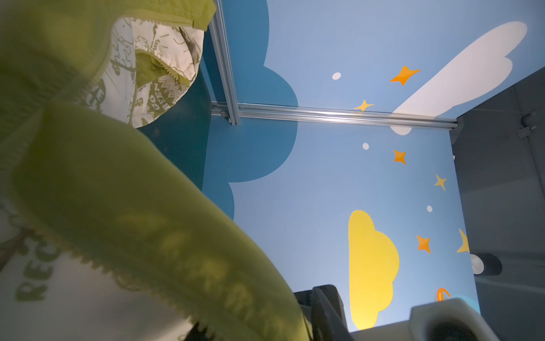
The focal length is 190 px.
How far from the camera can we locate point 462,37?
1.508 feet

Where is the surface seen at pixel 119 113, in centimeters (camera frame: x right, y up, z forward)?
(-14.0, 6.4, 17.8)

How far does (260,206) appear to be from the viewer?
63.3 centimetres

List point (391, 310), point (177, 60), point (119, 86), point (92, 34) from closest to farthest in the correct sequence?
1. point (92, 34)
2. point (119, 86)
3. point (177, 60)
4. point (391, 310)

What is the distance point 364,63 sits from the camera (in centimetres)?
52.8

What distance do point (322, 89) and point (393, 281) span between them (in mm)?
632

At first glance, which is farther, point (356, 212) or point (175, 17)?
point (356, 212)

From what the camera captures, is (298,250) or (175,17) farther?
(298,250)

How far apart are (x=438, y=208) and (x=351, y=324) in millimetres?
500

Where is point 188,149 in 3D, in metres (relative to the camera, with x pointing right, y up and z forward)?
(-0.197, 0.085, 0.466)

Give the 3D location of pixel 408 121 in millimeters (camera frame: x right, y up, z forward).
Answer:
(539, 234, 736)

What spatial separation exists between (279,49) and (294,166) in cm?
32.8

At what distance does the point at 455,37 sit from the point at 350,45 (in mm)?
247

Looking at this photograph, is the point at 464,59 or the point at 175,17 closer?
the point at 175,17

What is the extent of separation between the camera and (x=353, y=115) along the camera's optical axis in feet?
2.333

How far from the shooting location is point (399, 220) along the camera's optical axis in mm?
675

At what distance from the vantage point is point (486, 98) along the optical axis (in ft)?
2.112

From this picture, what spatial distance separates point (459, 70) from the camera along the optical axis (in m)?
0.547

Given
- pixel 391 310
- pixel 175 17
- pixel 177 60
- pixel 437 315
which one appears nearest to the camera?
pixel 437 315

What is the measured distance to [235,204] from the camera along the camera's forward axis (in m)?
0.624

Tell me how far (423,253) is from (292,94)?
68.1cm

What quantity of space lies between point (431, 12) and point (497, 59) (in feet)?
0.930

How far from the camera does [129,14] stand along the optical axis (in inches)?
6.39
